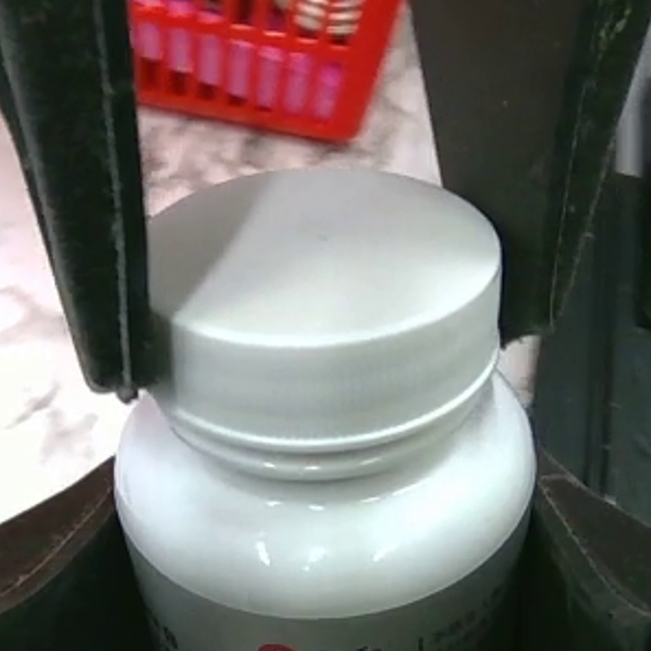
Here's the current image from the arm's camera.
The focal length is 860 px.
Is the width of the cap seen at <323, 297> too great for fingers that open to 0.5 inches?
yep

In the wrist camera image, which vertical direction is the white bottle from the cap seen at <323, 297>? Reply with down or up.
down

